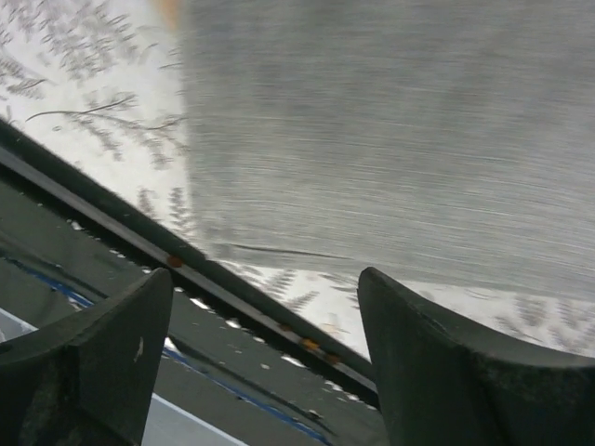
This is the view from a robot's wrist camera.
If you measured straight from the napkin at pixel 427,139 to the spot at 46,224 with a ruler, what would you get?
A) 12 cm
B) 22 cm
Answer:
B
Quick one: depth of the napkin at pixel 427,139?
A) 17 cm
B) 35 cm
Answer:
A
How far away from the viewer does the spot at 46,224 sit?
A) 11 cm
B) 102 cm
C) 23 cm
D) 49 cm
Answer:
C
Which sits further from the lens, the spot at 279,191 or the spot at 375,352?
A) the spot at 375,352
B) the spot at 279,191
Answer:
B
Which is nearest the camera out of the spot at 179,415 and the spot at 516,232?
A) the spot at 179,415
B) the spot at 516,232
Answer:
B
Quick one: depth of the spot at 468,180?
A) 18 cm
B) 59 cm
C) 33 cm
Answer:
A
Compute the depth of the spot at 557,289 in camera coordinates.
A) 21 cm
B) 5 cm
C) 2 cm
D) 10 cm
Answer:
A
